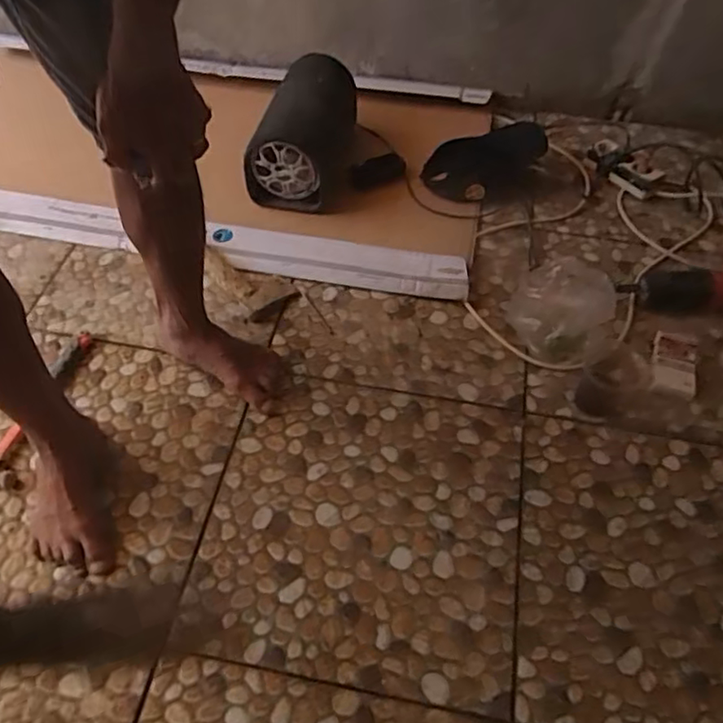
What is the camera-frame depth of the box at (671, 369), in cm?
91.0
